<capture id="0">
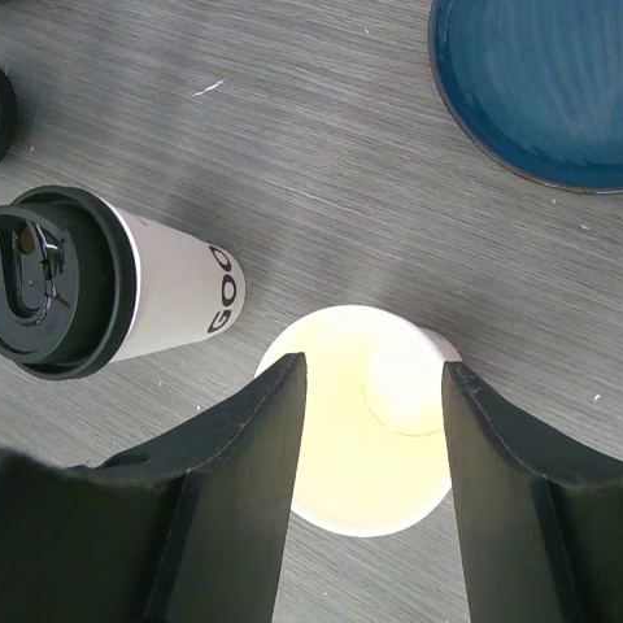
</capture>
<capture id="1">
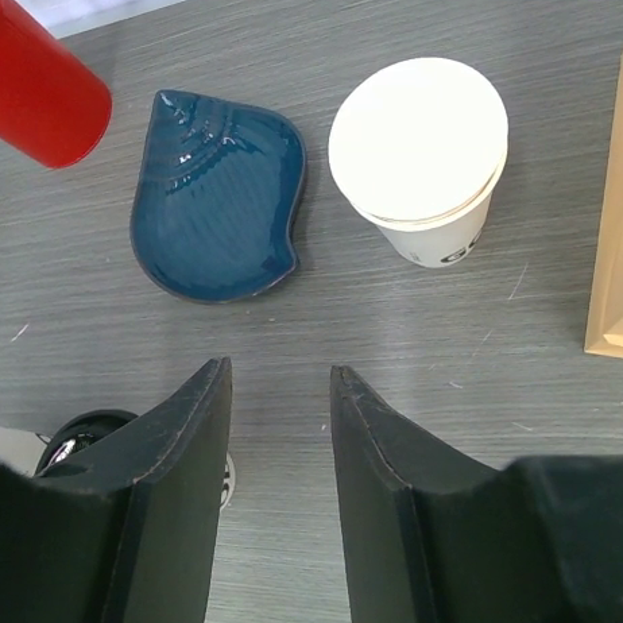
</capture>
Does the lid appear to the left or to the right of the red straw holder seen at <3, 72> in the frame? Right.
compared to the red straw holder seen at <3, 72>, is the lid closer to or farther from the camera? Closer.
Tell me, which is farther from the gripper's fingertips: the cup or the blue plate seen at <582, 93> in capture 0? The blue plate.
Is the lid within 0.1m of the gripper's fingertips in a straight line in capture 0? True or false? False.
